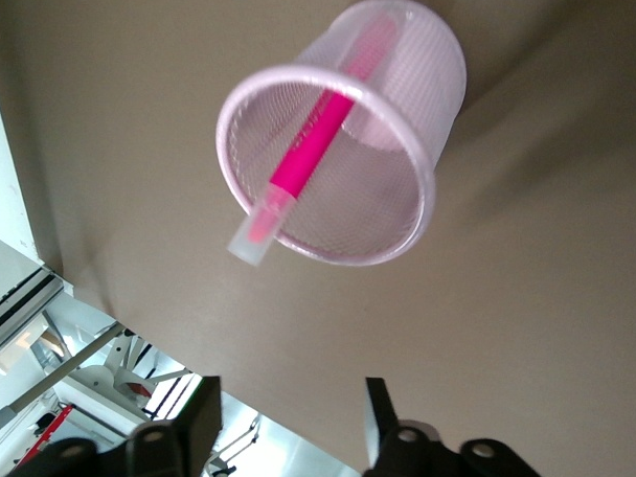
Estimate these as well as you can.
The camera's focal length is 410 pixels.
How far does the camera sit from the spot at (228, 391)?
[A] 34.6 centimetres [B] 140.7 centimetres [C] 69.8 centimetres [D] 17.2 centimetres
Answer:
[C] 69.8 centimetres
Given 80 centimetres, is the spot at (207, 325) nearer the camera than that?
[A] No [B] Yes
Answer:
[B] Yes
Report the depth value at the spot at (289, 344).
[A] 47.5 centimetres [B] 328.6 centimetres [C] 172.4 centimetres [D] 90.5 centimetres
Answer:
[A] 47.5 centimetres
How far from the camera would you say the spot at (107, 149) is?
[A] 36.0 centimetres [B] 77.9 centimetres [C] 168.4 centimetres [D] 364.1 centimetres
Answer:
[A] 36.0 centimetres
For the spot at (294, 218) and the spot at (201, 333), whose distance to the camera is larger?
[A] the spot at (294, 218) [B] the spot at (201, 333)
Answer:
[B] the spot at (201, 333)
